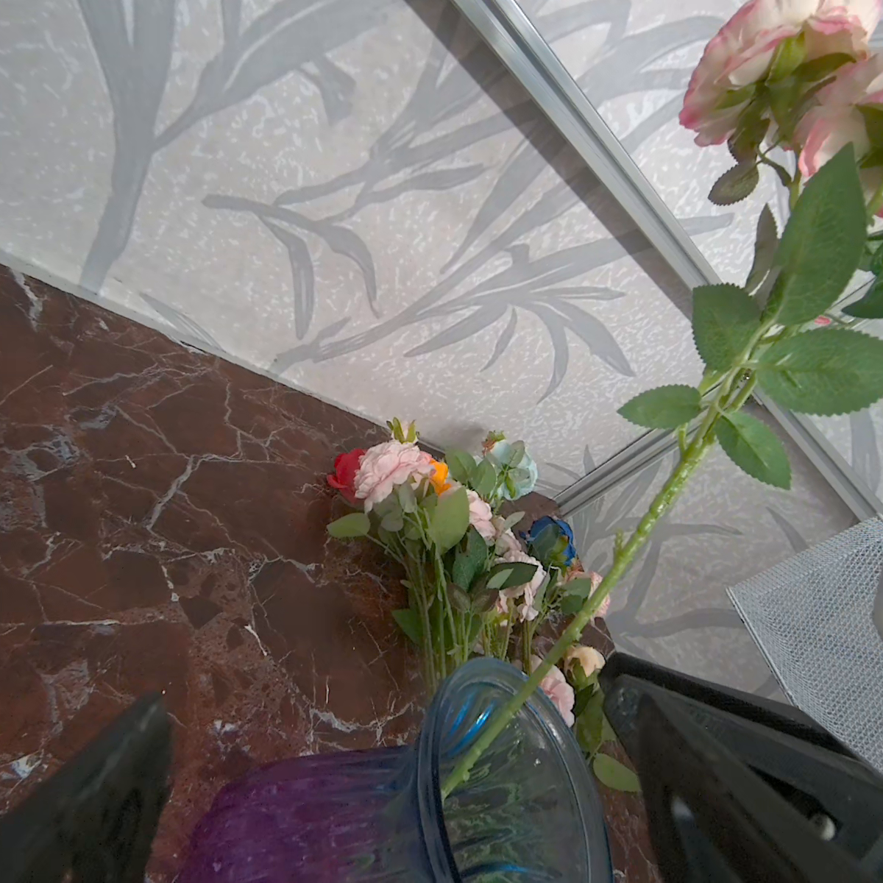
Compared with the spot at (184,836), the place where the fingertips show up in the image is higher.
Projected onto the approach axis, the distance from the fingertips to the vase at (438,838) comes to 2.6 cm.
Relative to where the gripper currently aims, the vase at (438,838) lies 1.3 cm right and 8.9 cm down.
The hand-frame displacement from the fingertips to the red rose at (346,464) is 5.1 cm left, 16.7 cm down and 39.4 cm forward.
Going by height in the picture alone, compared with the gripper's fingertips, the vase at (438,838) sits lower.
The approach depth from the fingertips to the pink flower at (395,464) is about 35.4 cm.
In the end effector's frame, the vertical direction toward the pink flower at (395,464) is down.
